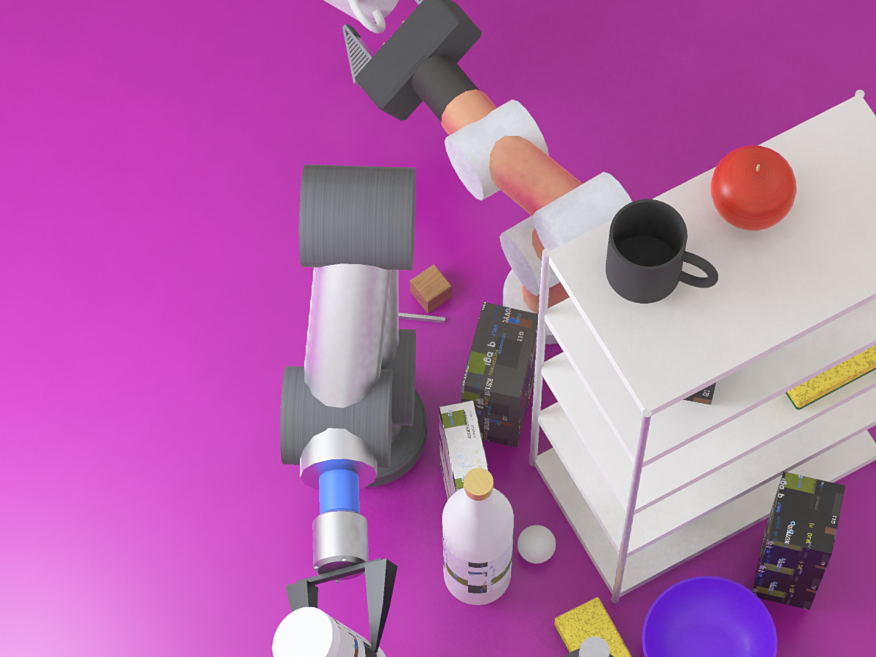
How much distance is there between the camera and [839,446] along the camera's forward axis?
308.1 centimetres

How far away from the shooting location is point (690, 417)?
8.686 feet

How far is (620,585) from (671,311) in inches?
20.60

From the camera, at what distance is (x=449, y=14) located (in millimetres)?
3051

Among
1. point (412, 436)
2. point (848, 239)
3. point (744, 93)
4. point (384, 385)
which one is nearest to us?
point (848, 239)

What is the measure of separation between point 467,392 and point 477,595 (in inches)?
8.90

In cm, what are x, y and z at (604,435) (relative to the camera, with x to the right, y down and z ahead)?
(17.2, 11.1, 279.0)

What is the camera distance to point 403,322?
316.4cm

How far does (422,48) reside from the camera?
3.060 metres

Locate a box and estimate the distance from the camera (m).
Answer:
(501,371), 2.970 m

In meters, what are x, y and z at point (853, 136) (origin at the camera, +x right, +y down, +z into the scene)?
(0.402, -0.185, 2.611)

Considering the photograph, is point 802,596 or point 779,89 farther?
point 779,89

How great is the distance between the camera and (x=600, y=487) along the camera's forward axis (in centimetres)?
291.6

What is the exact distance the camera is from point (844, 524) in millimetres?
3061

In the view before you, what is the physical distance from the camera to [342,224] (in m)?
2.729

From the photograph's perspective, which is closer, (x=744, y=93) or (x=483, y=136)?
(x=483, y=136)

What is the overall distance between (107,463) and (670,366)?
840 mm

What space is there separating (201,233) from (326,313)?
0.459 metres
